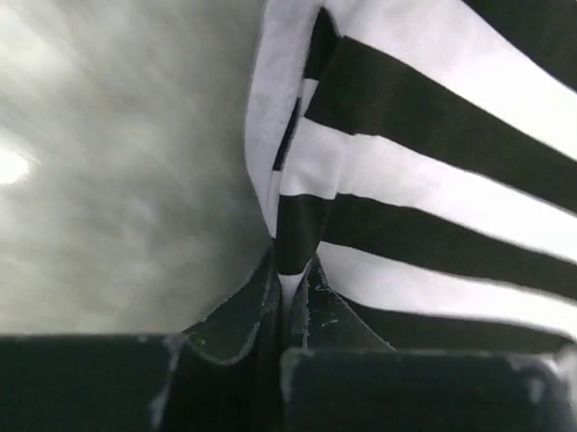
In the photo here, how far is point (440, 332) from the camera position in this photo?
0.600 ft

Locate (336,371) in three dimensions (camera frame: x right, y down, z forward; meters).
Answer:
(0.003, 0.011, 0.032)

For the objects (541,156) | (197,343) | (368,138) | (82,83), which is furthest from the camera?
(541,156)

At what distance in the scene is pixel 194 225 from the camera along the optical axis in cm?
14.2

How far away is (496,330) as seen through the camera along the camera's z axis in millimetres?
193

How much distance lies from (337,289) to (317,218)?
0.119ft

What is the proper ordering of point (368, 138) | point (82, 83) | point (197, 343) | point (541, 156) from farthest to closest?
point (541, 156) → point (368, 138) → point (82, 83) → point (197, 343)

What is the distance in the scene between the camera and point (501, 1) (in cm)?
13.2

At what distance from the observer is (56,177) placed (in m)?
0.123

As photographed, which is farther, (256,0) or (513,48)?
(513,48)

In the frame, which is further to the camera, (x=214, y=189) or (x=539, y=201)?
(x=539, y=201)

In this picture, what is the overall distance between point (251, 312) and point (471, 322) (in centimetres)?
12.9

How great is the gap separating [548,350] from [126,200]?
0.198m

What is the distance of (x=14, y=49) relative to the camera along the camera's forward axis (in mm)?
107

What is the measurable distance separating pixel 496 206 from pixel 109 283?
137 millimetres

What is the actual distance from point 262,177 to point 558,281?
0.148 meters

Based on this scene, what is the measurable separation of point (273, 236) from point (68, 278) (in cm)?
6.1

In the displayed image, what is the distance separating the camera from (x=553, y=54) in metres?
0.145

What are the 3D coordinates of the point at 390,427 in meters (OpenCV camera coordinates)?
(0.007, 0.014, 0.030)

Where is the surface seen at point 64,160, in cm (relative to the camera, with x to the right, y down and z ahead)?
(-5.9, -1.5, 12.2)

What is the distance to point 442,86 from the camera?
0.456 ft

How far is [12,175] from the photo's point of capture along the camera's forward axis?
4.70 inches

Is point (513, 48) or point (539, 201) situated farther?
point (539, 201)
